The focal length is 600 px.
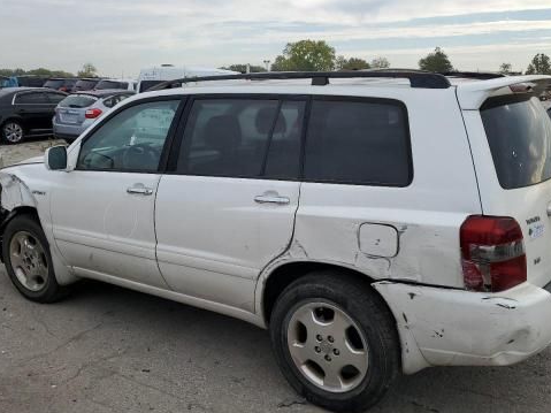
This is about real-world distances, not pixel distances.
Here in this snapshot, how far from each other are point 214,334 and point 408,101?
7.02ft

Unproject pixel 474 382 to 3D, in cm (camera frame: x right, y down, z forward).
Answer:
(116, 102, 346)

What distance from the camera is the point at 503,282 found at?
2649mm

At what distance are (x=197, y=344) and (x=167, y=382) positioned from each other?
528 millimetres

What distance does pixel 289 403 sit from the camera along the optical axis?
3.25 m

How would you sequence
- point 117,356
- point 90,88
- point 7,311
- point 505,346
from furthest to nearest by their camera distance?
1. point 90,88
2. point 7,311
3. point 117,356
4. point 505,346

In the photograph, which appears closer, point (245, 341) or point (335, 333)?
point (335, 333)

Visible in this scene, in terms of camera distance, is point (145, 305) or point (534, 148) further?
point (145, 305)

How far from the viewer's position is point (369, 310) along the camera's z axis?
2.89m

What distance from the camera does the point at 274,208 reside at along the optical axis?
3.16m

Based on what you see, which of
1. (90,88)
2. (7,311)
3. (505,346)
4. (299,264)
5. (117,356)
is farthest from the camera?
(90,88)

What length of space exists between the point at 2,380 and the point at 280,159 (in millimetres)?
2073

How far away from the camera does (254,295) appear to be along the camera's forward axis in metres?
3.33

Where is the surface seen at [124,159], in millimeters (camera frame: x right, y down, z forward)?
(-997, -312, 4017)

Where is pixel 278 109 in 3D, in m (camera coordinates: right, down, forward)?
(0.02, -0.53, 3.34)

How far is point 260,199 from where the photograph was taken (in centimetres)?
321

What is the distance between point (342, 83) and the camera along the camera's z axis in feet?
10.7

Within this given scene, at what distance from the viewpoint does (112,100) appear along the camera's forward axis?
596 inches

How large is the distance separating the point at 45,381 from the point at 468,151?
2670mm

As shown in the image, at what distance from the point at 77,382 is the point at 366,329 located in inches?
68.7

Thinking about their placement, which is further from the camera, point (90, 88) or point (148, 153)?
point (90, 88)

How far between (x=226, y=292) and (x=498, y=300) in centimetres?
153

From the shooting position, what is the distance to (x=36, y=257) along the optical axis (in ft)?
15.3
